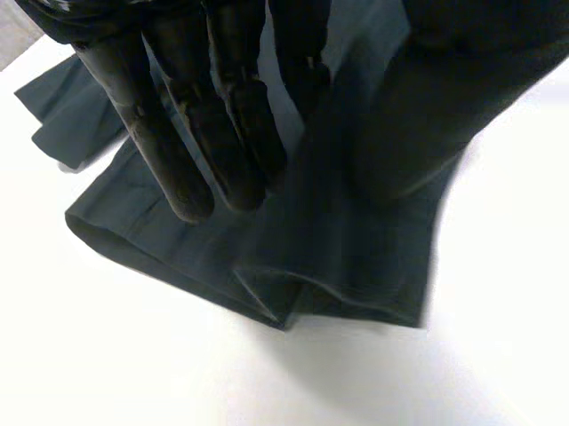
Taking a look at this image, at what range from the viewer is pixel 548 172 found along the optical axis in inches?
9.38

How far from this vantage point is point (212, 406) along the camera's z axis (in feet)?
0.637

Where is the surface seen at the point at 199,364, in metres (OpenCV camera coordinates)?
(-0.051, 0.089, 0.207)

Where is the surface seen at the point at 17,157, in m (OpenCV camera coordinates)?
(-0.274, -0.060, 0.354)

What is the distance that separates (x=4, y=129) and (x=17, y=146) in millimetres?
57

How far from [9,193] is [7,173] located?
3.6cm

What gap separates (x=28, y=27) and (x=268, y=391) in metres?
0.751

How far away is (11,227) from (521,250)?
0.385 meters

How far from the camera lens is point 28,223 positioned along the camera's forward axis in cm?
28.8

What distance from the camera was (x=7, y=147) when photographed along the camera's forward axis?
0.373 metres

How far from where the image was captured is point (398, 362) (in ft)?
0.633

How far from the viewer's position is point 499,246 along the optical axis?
21.7 cm

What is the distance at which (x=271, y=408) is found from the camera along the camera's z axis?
19.0 cm

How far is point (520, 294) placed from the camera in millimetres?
201
